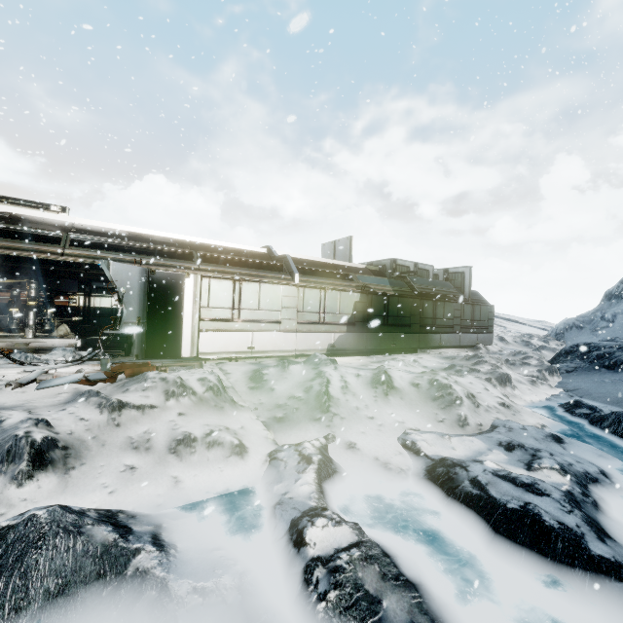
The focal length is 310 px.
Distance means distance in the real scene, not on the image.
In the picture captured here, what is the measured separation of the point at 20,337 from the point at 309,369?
41.3 feet

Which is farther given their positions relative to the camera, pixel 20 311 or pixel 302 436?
pixel 20 311

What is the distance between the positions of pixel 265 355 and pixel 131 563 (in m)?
8.16

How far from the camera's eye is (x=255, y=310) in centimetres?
1109

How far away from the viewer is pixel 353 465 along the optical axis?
5.77m

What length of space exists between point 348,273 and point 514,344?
15913 mm

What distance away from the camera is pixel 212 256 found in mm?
12039

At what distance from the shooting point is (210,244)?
13.0m

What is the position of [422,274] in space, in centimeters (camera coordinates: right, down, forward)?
(679, -222, 1898)

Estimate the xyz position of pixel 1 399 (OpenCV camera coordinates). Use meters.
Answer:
(-6.15, 1.75, 6.18)

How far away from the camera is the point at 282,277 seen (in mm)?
12180

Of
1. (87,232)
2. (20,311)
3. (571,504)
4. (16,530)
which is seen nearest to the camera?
(16,530)

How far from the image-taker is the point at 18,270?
1318 centimetres

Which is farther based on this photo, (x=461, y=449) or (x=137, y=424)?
(x=461, y=449)

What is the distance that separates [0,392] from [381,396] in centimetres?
855

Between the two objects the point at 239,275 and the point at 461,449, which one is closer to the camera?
the point at 461,449

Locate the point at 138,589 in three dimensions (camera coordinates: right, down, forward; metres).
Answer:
(-1.70, 2.73, 3.06)

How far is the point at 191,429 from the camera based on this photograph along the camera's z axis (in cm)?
571

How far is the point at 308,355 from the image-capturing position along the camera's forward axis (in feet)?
40.4

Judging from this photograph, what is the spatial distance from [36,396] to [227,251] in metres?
8.14

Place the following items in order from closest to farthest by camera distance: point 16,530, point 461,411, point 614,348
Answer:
point 16,530, point 461,411, point 614,348

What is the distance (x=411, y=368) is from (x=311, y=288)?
195 inches

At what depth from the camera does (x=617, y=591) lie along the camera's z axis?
3291 millimetres
